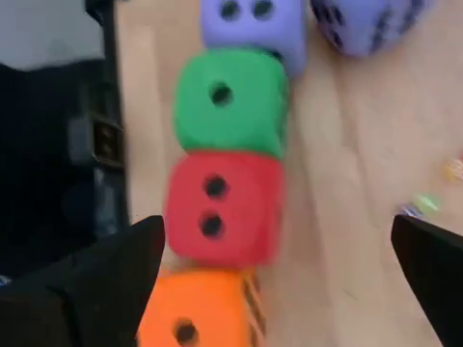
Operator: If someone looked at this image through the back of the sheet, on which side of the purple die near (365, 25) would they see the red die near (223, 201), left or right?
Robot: right
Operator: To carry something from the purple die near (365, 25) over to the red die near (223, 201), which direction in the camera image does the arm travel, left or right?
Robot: left
